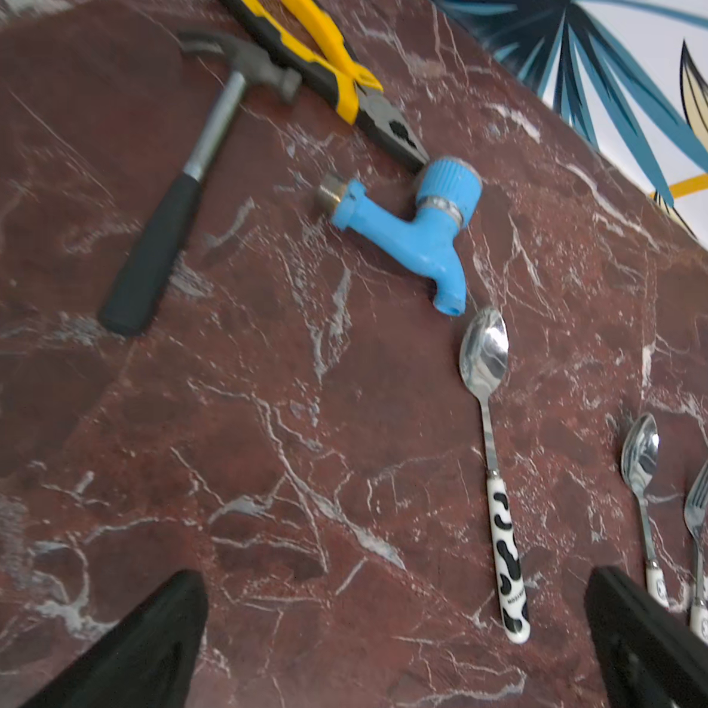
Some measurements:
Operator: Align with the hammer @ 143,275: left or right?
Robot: Left
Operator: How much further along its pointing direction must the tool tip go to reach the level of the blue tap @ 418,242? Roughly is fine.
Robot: Roughly 7 inches
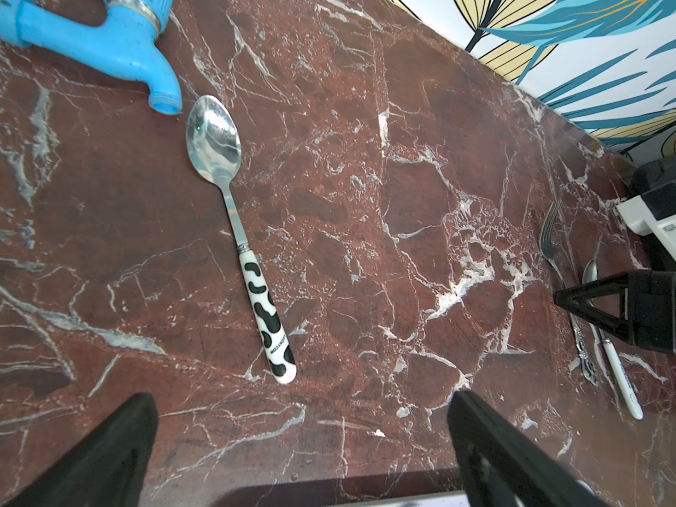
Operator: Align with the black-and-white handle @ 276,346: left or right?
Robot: Left
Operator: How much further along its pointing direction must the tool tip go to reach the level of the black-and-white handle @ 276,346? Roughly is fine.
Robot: Roughly 3 inches
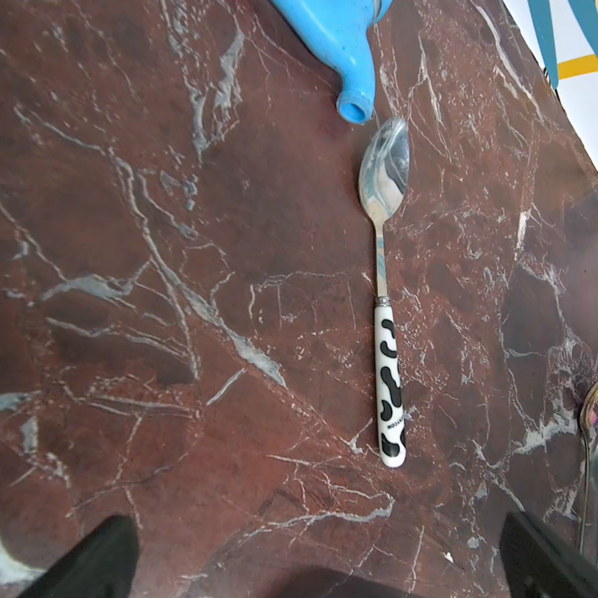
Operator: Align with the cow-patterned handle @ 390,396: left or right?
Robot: Right
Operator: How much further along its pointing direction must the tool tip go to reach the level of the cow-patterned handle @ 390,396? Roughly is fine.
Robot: Roughly 4 inches
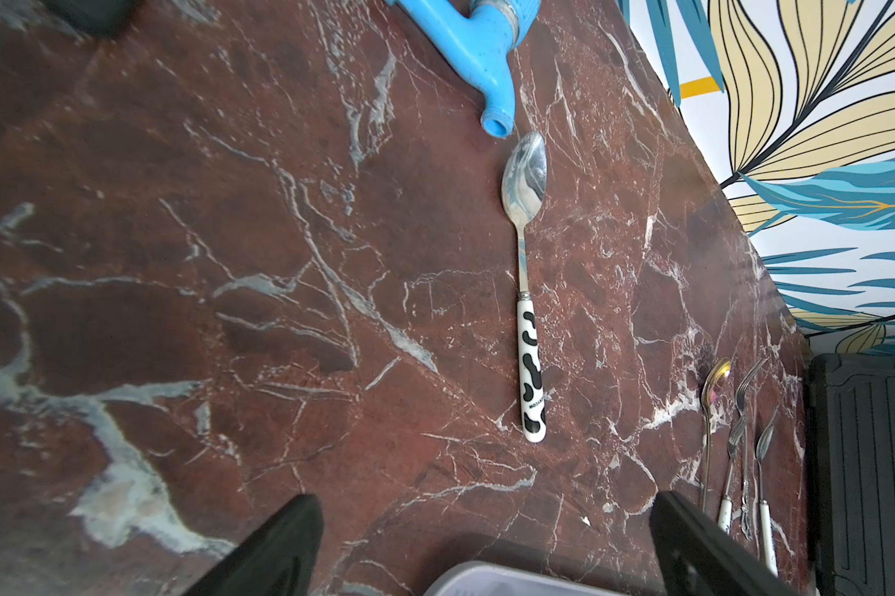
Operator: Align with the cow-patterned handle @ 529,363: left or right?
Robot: Right
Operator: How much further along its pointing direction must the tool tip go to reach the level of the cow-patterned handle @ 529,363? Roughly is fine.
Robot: Roughly 5 inches
